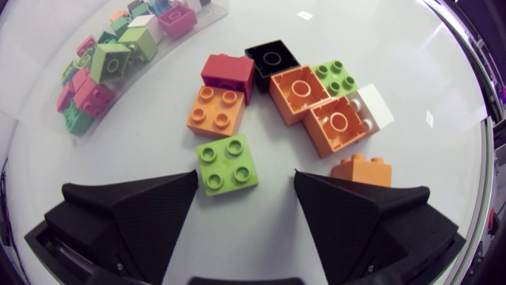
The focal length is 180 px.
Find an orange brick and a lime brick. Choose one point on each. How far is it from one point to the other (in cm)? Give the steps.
Orange brick: pixel (363, 171), depth ≈ 8.4 cm
Lime brick: pixel (228, 165), depth ≈ 10.2 cm
Difference in the image plane ≈ 7.7 cm
Depth difference = 10.2 − 8.4 = 1.8 cm
Distance = √(difference in the image plane² + depth difference²) = √(7.7² + 1.8²) = 7.9 cm
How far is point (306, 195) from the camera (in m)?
0.089
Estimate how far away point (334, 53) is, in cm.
15.2
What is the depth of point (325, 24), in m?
0.169
